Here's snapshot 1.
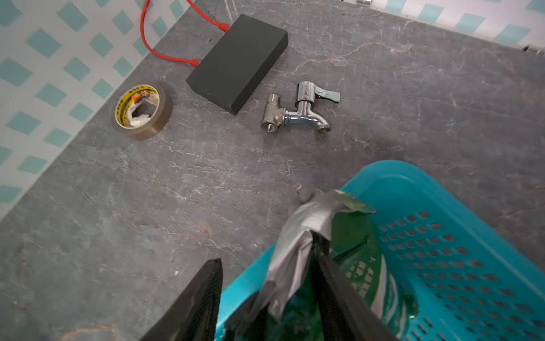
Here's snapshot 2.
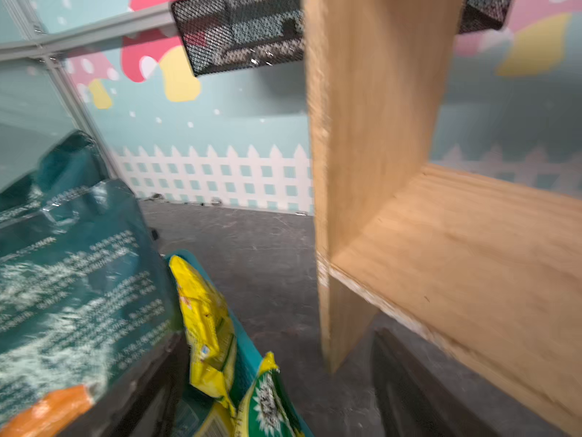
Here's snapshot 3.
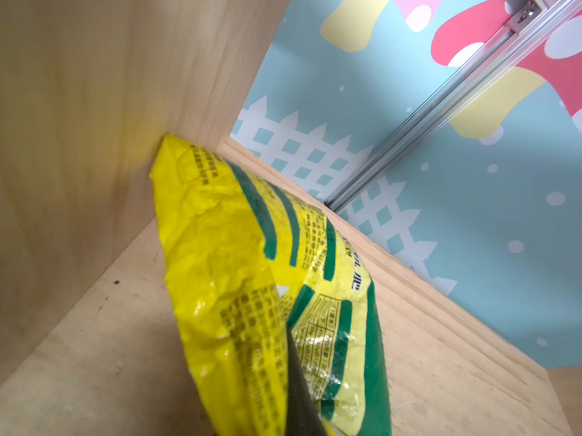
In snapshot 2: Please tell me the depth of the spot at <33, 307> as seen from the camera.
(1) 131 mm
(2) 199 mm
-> 2
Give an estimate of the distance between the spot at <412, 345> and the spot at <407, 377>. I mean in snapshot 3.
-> 24 mm
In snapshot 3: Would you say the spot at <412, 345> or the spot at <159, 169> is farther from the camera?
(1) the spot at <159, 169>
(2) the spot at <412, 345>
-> 2
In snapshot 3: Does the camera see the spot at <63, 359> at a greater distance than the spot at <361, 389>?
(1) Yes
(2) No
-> 2
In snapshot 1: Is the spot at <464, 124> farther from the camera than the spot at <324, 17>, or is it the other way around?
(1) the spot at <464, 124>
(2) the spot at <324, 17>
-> 2
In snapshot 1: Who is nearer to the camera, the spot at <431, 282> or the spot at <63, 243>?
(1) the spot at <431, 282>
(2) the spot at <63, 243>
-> 1
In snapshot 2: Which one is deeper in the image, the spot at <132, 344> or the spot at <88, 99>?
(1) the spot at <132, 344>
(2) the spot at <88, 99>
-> 2
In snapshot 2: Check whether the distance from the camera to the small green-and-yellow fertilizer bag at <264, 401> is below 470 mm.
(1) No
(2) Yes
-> 2
